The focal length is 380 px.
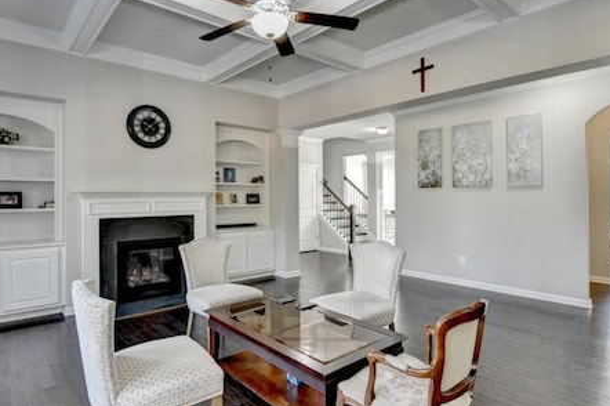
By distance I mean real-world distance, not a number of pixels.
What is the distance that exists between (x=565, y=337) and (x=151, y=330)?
4.18 meters

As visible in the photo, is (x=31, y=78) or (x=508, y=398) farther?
(x=31, y=78)

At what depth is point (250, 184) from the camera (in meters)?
6.34

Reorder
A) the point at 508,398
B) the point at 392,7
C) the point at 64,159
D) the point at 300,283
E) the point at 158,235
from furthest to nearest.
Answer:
the point at 300,283 > the point at 158,235 > the point at 64,159 > the point at 392,7 > the point at 508,398

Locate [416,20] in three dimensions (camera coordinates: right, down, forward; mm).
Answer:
(1094, -1820, 3808)

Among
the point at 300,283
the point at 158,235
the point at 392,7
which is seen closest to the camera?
the point at 392,7

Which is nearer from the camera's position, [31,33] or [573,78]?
[31,33]

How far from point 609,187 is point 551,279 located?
1.89 m

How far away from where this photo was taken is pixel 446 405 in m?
1.92

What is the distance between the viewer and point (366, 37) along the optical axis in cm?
423

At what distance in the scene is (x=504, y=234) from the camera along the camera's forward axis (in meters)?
5.60

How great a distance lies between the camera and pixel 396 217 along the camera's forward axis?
268 inches

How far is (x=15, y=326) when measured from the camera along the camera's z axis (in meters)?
3.97

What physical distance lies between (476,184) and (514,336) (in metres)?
2.49

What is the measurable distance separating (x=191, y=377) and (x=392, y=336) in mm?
1349

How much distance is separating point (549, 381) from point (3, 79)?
5.69 meters

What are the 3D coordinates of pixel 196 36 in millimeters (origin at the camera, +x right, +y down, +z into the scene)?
(-1238, -1891, 4238)

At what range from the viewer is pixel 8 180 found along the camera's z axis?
4.10 metres

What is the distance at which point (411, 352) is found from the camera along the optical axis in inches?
139

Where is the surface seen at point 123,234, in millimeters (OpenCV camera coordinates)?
(-2282, 384, 4729)

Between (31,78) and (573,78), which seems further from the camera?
(573,78)

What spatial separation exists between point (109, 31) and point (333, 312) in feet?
12.2

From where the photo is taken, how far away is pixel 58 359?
3252mm
